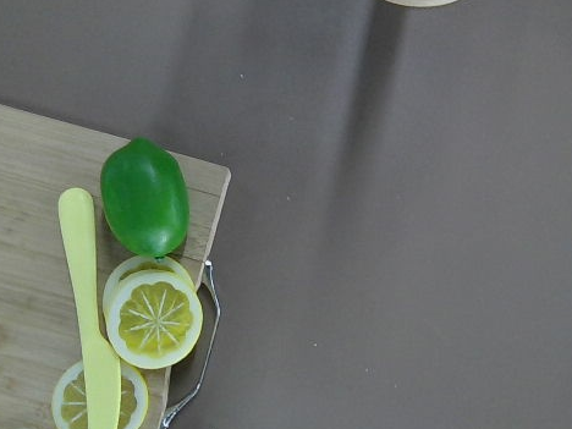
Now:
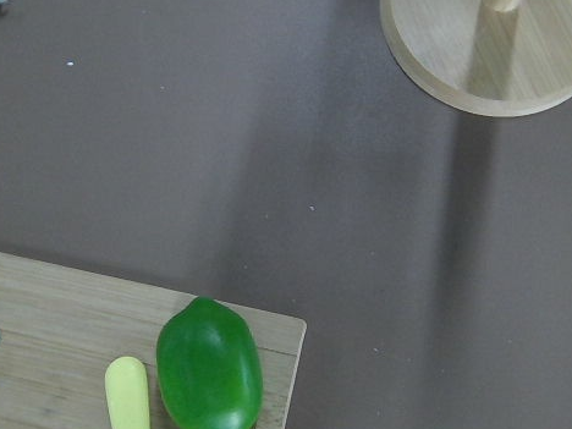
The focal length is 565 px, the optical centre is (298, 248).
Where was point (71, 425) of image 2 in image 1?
[29, 242]
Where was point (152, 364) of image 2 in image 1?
[98, 196]
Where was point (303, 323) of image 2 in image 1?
[227, 170]
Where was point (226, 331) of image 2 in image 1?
[159, 163]
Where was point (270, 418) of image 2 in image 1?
[196, 244]
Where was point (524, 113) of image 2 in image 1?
[431, 4]
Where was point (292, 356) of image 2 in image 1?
[217, 196]
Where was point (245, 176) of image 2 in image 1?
[184, 43]
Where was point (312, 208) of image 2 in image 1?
[242, 75]
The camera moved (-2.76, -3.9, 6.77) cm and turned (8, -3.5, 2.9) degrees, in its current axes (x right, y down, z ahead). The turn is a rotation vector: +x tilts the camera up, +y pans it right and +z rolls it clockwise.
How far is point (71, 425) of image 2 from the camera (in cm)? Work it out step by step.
Same point in image 1: (29, 242)
Lens distortion: small
Corrected for the turn = (29, 242) rotated by (-8, 3.5, -2.9) degrees = (70, 333)
Parallax in y = 333 − 425 = -92 px
Pixels from centre = 333 − 248 = 85 px
Depth = (focal length × move down − pixels from centre × move ahead) ÷ parallax = (565 × (-3.9) − 85 × 6.77) ÷ (-92) = (-2203.5 − 575.45) ÷ (-92) = -2778.95 ÷ (-92) = 30.2 cm
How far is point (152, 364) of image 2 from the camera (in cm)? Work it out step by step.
Same point in image 1: (98, 196)
Lens distortion: small
Corrected for the turn = (98, 196) rotated by (-8, 3.5, -2.9) degrees = (136, 284)
Parallax in y = 284 − 364 = -80 px
Pixels from centre = 284 − 248 = 36 px
Depth = (focal length × move down − pixels from centre × move ahead) ÷ parallax = (565 × (-3.9) − 36 × 6.77) ÷ (-80) = (-2203.5 − 243.72) ÷ (-80) = -2447.22 ÷ (-80) = 30.6 cm
